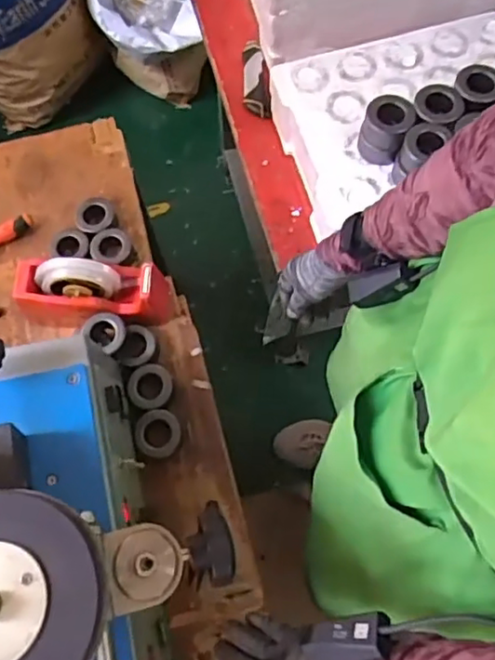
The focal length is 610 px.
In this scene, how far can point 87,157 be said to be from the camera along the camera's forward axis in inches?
38.94

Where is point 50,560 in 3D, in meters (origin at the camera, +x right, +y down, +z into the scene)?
(-0.128, 0.147, 0.412)

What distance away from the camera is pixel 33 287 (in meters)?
0.83

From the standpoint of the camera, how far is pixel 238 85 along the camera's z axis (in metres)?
0.95

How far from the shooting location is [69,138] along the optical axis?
3.219 ft

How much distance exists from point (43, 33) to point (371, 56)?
1023 millimetres

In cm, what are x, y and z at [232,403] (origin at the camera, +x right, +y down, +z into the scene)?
(-3.8, 16.9, 146.9)

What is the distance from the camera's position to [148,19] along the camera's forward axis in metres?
1.64

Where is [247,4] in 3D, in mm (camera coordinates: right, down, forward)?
(0, -572, 1010)

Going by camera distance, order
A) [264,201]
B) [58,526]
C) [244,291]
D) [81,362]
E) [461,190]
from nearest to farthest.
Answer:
[58,526]
[461,190]
[81,362]
[264,201]
[244,291]

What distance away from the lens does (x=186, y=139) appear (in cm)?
171.4

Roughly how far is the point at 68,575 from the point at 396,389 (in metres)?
0.29

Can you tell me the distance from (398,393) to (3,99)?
5.078 ft

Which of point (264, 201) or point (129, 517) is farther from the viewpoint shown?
point (264, 201)

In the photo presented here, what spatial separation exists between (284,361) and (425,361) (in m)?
1.00

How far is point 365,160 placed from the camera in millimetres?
798

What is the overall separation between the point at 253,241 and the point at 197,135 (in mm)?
488

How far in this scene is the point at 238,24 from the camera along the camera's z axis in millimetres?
992

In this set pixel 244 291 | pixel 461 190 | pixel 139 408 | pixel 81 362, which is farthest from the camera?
pixel 244 291

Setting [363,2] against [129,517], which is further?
[363,2]

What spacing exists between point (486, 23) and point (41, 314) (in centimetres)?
77.8

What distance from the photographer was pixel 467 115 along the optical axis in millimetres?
738
